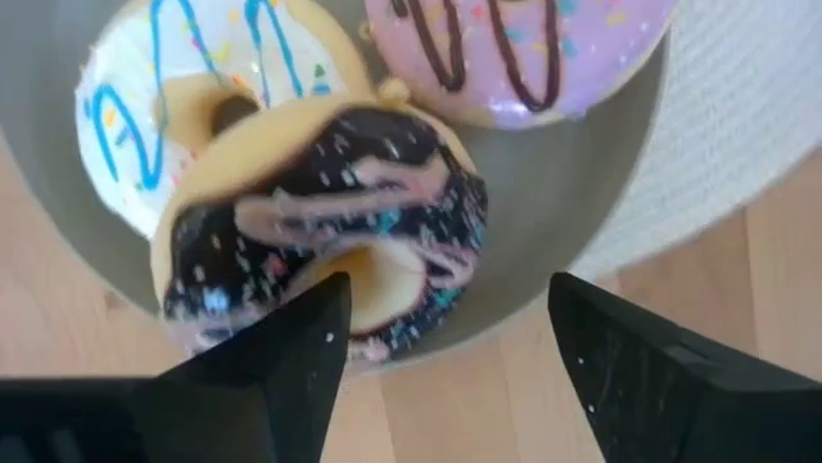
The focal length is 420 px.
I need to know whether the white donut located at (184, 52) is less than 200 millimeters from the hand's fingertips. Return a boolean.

True

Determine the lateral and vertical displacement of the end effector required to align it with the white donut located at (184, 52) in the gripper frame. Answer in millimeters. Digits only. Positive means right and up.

-68, 61

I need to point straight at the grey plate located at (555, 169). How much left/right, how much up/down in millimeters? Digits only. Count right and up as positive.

34, 29

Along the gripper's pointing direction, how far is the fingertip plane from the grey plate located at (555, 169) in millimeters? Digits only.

31

